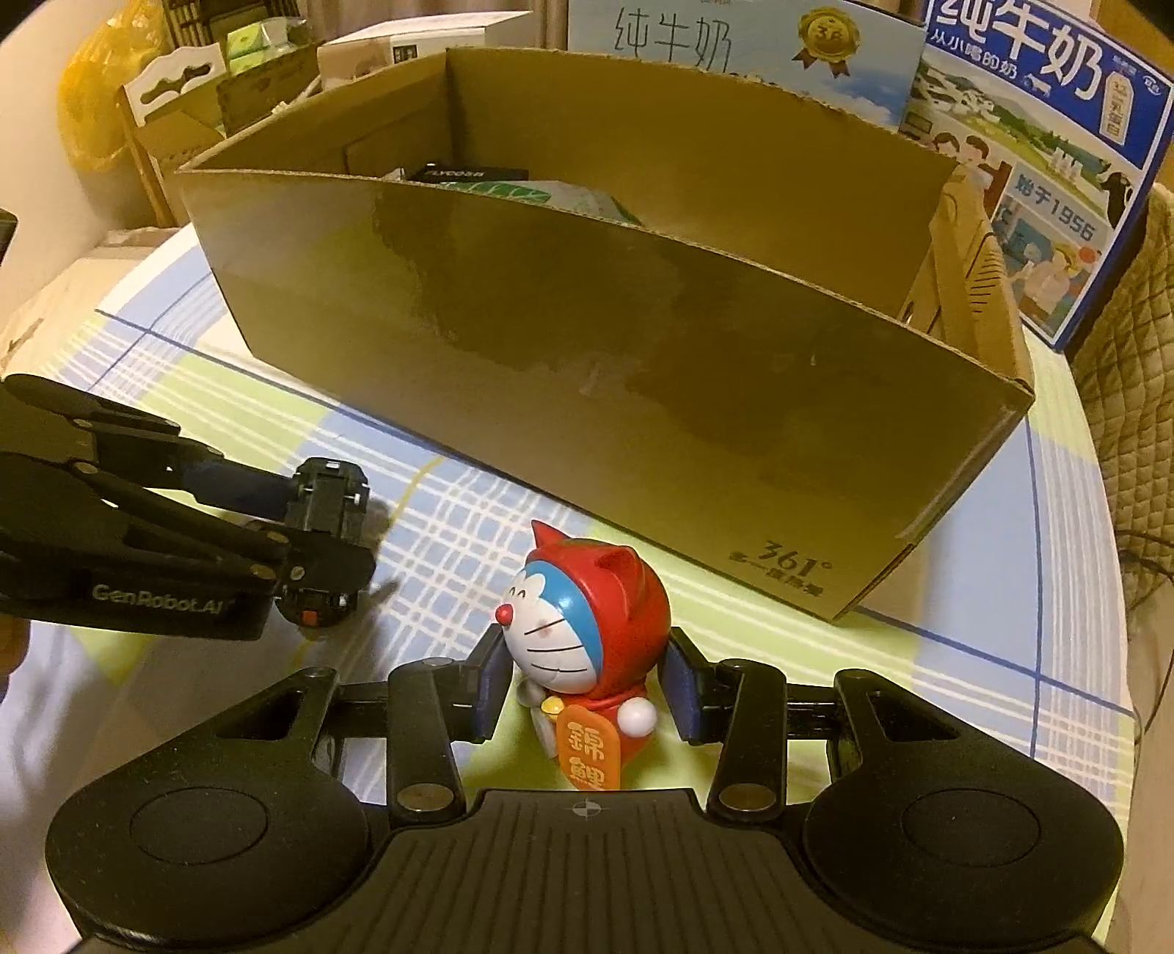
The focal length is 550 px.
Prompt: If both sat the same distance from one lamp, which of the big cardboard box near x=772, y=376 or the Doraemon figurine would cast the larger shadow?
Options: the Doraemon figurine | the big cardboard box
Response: the big cardboard box

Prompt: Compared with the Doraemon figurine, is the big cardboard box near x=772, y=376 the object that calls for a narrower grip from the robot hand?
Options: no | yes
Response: no

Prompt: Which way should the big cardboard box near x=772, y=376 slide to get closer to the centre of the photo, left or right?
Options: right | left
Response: left

